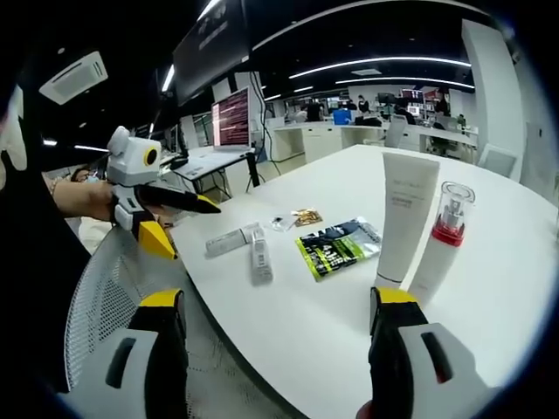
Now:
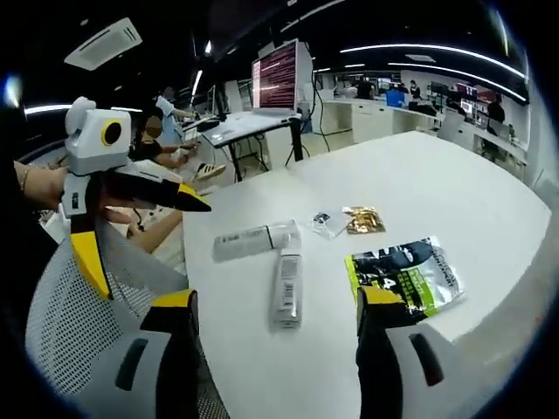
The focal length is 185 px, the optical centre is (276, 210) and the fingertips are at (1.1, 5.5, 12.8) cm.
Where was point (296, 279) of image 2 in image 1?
[264, 251]
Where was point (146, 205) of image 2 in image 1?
[172, 211]
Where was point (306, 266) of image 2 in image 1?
[270, 247]
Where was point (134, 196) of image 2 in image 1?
[162, 204]
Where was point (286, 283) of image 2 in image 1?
[259, 254]
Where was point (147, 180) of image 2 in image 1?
[173, 191]
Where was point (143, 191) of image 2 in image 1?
[170, 200]
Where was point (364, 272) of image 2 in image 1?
[309, 245]
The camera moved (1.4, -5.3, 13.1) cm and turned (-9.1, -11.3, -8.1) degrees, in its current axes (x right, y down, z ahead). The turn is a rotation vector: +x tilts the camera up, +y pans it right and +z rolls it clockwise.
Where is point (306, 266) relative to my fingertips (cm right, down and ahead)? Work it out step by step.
Same point in image 1: (270, 247)
Lens distortion: small
Corrected for the turn = (270, 247) rotated by (9.1, 11.3, 8.1) degrees = (303, 219)
Parallax in y = 219 - 266 = -47 px
Pixels from centre = 219 - 210 = 9 px
Depth = (focal length * move down - pixels from centre * move ahead) / parallax = (185 * (-5.3) - 9 * 13.1) / (-47) = (-980.5 - 117.9) / (-47) = -1098.4 / (-47) = 23.4 cm
Right of the camera: about 3.8 cm
Down from the camera: about 7.4 cm
From the fingertips = (right, down, depth) - fingertips = (3.8, 7.4, 23.4) - (1.1, 5.5, 12.8) = (2.7, 1.9, 10.6) cm
Between the fingers? no
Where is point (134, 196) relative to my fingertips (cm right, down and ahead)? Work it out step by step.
Same point in image 1: (162, 204)
Lens distortion: too large to triangulate
Depth: about 16.7 cm
Right of the camera: about -16.6 cm
Down from the camera: about -1.6 cm
From the fingertips = (right, down, depth) - fingertips = (-16.6, -1.6, 16.7) - (1.1, 5.5, 12.8) = (-17.7, -7.1, 3.9) cm
Between the fingers? no
